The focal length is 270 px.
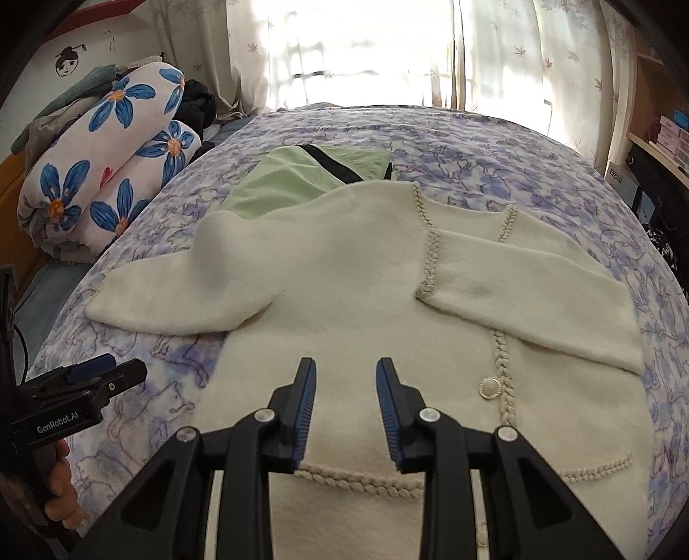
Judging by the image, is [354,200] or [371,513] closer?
[371,513]

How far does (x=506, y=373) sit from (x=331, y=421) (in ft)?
0.560

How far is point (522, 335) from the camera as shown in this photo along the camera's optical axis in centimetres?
23.7

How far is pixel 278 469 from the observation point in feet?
0.199

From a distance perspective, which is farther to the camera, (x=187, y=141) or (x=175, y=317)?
(x=187, y=141)

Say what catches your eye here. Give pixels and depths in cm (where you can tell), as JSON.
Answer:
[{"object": "rolled floral quilt", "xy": [108, 172]}, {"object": "blue-and-white patterned blanket", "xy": [495, 160], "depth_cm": 53.3}, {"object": "pearl-like button", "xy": [489, 387], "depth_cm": 20.8}, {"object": "cardigan", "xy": [345, 276], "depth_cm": 30.6}, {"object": "green garment", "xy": [302, 181], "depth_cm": 42.0}]

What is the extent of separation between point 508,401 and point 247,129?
3.770 feet

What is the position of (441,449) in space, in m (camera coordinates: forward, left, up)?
(0.059, -0.026, -0.041)

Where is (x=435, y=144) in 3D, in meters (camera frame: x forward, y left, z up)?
(0.574, -0.234, 0.395)

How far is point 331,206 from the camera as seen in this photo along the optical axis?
369 millimetres

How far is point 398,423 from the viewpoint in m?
0.073

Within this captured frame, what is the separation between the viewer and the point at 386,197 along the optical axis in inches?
14.94

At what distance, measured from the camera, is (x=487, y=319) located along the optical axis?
25.3 cm

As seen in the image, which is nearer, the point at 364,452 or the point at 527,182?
the point at 364,452

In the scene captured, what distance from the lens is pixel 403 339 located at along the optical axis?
0.847 ft

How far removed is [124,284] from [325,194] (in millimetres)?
412

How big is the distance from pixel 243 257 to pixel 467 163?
529 mm

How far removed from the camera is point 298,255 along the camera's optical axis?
32.5cm
